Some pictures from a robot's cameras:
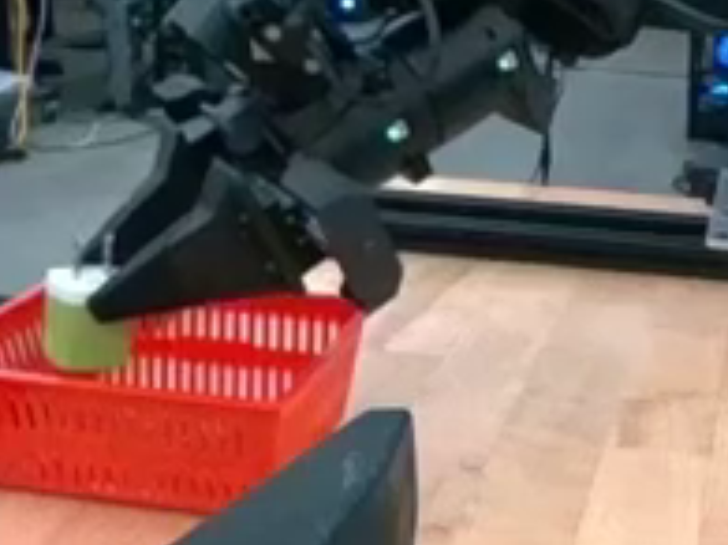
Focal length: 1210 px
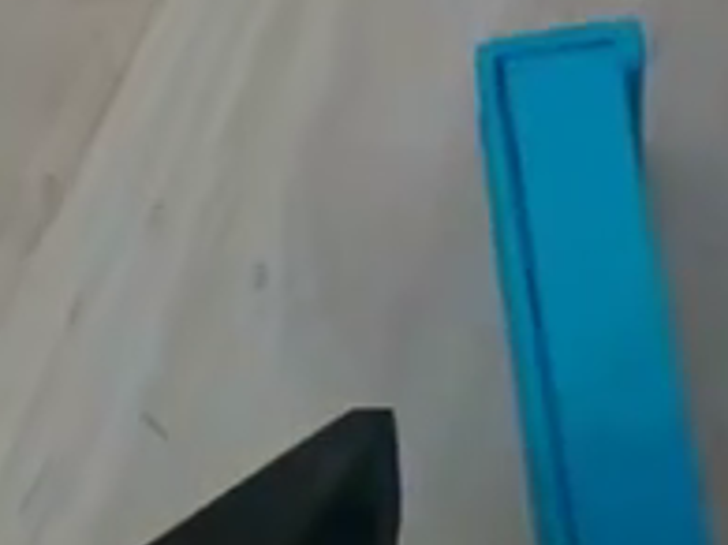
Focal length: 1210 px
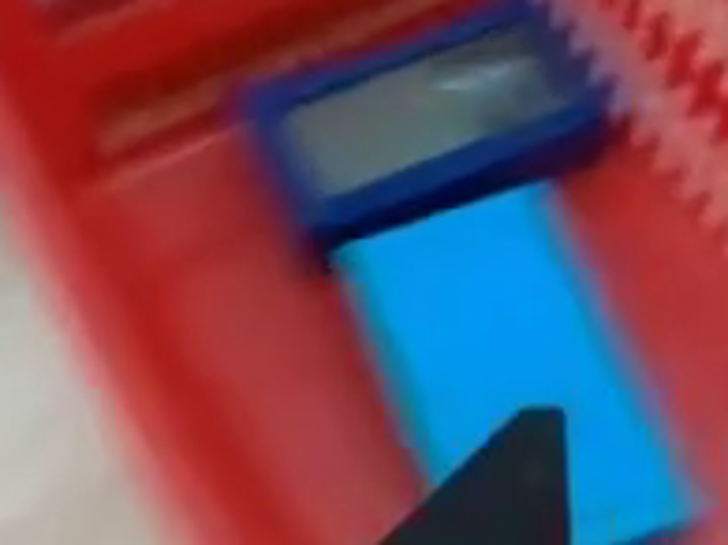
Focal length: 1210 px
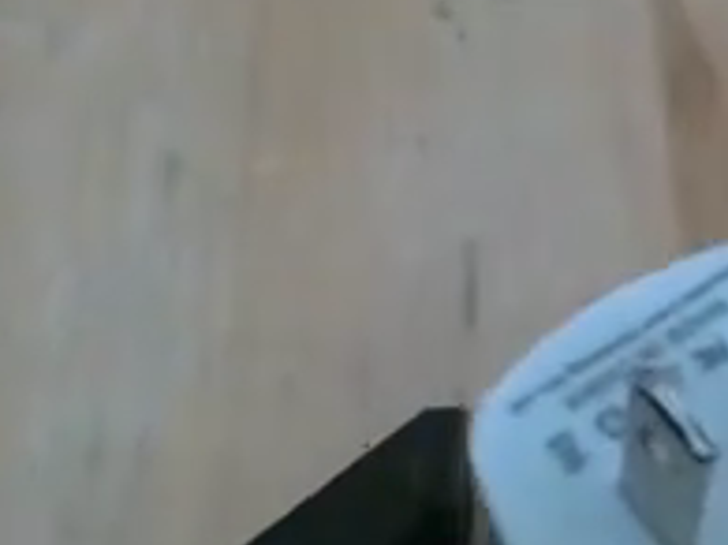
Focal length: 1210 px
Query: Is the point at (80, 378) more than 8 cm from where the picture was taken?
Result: yes
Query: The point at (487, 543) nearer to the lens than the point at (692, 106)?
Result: yes
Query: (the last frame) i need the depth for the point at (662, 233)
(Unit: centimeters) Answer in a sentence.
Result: The point at (662, 233) has a depth from the camera of 12 cm.
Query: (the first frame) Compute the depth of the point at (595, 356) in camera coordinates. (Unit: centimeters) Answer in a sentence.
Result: The photo places the point at (595, 356) at a depth of 63 cm.
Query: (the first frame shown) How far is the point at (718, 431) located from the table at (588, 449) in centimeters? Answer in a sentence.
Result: The 3D distance between the point at (718, 431) and the table at (588, 449) comes to 6 cm.
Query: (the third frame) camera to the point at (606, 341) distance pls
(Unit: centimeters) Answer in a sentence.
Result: The z-distance from the camera to the point at (606, 341) is 18 cm.
